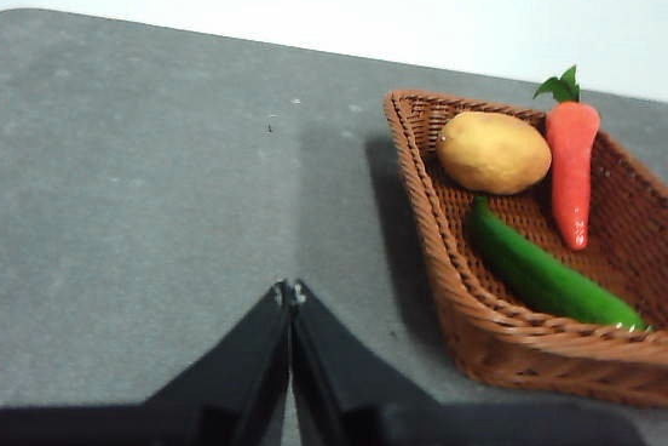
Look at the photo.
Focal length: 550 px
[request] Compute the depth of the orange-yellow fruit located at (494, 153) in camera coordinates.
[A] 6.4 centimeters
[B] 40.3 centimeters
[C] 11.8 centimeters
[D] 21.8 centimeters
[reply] B
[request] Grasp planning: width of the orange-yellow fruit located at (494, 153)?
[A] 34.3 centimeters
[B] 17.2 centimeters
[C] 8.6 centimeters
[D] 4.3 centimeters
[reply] C
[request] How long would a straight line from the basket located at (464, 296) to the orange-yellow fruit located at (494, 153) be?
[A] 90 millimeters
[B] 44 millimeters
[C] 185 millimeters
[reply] C
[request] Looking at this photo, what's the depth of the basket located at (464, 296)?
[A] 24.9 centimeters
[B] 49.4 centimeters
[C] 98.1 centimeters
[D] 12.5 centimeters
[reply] A
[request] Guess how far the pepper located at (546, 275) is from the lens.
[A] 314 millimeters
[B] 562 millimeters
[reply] A
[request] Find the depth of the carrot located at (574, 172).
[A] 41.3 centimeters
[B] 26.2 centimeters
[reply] A
